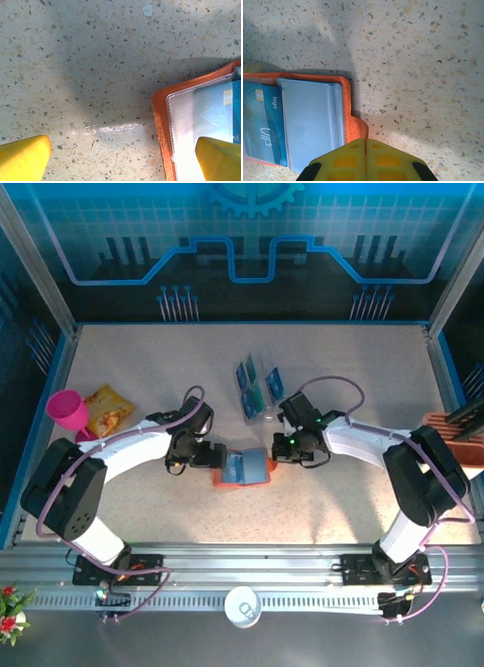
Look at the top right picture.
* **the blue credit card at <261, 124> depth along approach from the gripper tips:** 4.0 cm.
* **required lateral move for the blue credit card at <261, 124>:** Left.
